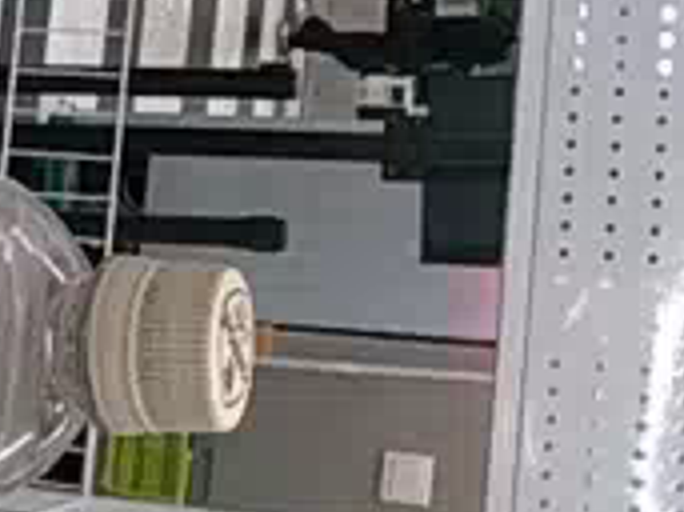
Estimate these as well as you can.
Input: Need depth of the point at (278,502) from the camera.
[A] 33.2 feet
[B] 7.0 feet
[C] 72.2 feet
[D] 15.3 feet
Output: [B] 7.0 feet
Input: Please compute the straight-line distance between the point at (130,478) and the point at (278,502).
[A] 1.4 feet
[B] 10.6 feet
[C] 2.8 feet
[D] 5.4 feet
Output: [A] 1.4 feet
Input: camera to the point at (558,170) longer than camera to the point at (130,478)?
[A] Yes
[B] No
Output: [B] No
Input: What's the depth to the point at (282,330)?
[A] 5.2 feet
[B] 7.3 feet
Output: [B] 7.3 feet
